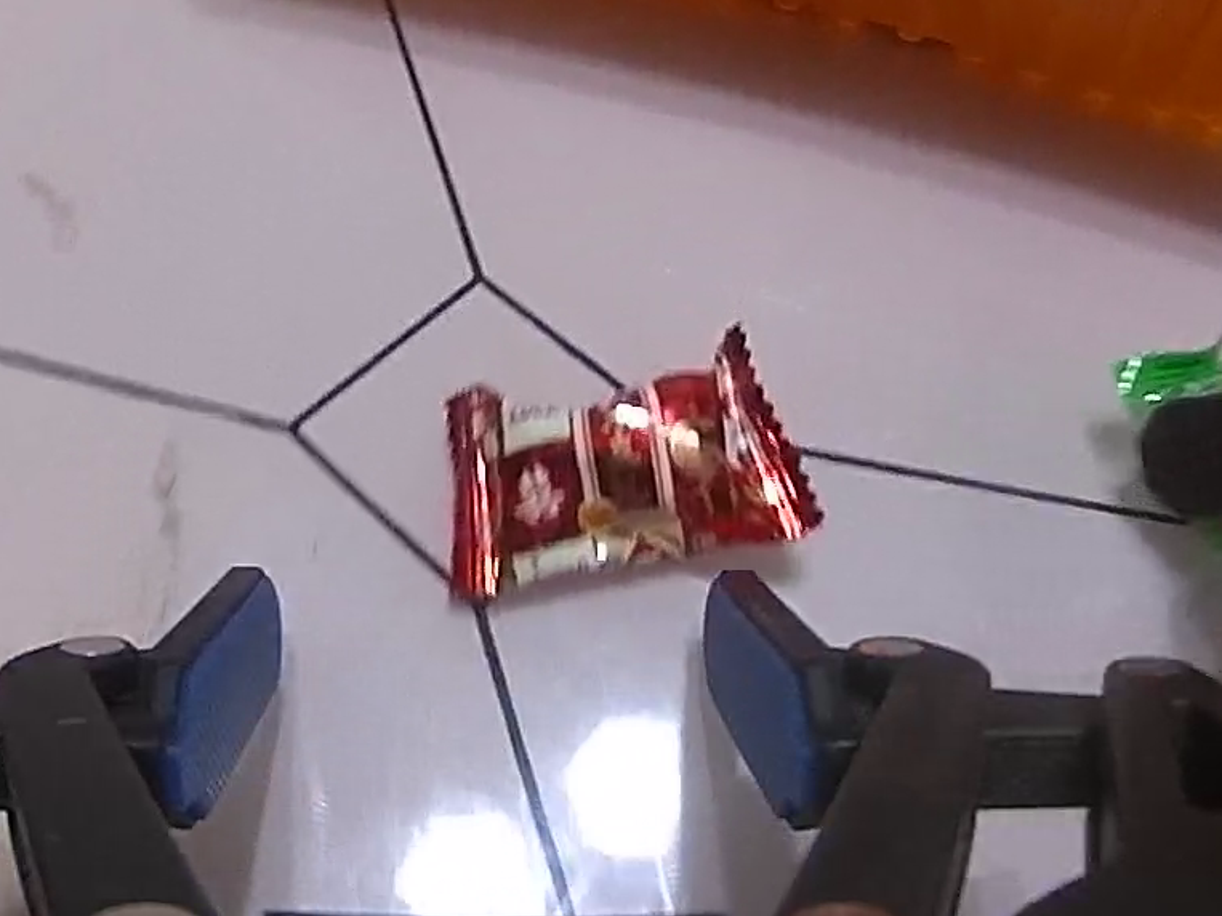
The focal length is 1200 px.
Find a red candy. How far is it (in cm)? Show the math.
Location: (665, 471)
Opposite edges: (455, 492), (782, 430)
Size in the image = √((782 - 455)² + (492 - 430)²) = 333 px
Actual size ≈ 5.1 cm
Distance from the camera = focal length × actual size / size in the image = 1200 × 5.1 / 333 = 18.4 cm
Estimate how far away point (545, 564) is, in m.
0.174
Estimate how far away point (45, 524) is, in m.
0.187
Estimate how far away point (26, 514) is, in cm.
18.8
